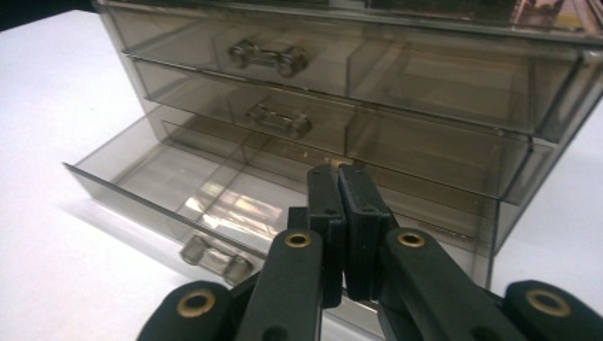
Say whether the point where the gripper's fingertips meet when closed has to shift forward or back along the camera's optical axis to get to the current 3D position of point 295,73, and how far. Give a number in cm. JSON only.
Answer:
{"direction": "forward", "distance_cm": 2.1}

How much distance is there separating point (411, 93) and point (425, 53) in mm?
16

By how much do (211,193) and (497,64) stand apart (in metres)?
0.160

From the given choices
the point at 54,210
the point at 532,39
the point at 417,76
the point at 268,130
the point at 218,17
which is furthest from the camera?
the point at 54,210

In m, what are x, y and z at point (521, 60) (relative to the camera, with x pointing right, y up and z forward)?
(0.070, 0.035, 0.097)

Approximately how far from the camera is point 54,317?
0.462 ft

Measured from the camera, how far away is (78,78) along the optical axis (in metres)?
0.338

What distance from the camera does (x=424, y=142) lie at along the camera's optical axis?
0.431ft

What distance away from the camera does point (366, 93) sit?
5.11 inches

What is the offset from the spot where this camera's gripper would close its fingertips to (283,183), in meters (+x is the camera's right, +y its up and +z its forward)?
(-0.020, -0.002, 0.083)

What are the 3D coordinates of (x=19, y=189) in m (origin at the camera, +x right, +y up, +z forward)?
(-0.190, -0.013, 0.207)

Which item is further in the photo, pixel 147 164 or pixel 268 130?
pixel 147 164

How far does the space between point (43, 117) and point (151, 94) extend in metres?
0.155

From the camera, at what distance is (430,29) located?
0.339 ft

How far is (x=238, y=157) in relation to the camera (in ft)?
0.678

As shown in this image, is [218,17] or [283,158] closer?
[218,17]

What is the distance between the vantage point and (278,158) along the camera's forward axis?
0.209 m

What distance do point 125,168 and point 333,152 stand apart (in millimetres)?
147

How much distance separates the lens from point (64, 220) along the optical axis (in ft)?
0.605

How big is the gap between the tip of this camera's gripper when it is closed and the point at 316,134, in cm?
5.0

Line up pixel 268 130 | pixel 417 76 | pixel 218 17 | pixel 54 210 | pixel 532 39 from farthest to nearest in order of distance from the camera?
pixel 54 210
pixel 268 130
pixel 218 17
pixel 417 76
pixel 532 39

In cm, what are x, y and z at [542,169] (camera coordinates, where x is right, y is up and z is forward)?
(9.0, 0.0, 11.4)

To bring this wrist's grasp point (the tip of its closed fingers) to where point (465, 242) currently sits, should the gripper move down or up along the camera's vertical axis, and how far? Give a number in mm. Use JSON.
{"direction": "down", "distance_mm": 30}

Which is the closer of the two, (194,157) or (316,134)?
(316,134)

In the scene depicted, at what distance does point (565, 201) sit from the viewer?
187 millimetres

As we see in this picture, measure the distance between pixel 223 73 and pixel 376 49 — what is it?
8.1cm

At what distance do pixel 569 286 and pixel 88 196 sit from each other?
0.274m
